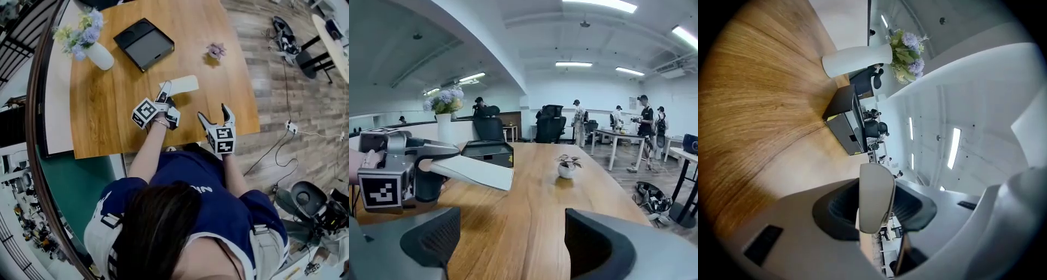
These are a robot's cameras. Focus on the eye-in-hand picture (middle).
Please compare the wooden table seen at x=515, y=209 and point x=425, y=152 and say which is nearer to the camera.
point x=425, y=152

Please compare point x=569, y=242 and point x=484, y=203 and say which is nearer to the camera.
point x=569, y=242

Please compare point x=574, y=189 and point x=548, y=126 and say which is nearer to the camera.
point x=574, y=189

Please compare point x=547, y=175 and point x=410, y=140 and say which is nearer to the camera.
point x=410, y=140

